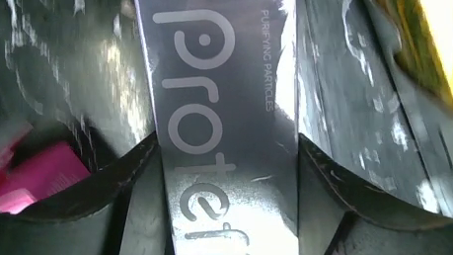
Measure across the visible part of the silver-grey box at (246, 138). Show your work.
Actual size ≈ 4.1 cm
Endpoints: (159, 141), (296, 137)
Size in the image = √((296 − 159)² + (141 − 137)²) = 137 px
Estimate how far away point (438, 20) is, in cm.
10.5
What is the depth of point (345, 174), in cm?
9.9
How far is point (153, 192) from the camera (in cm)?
10.2
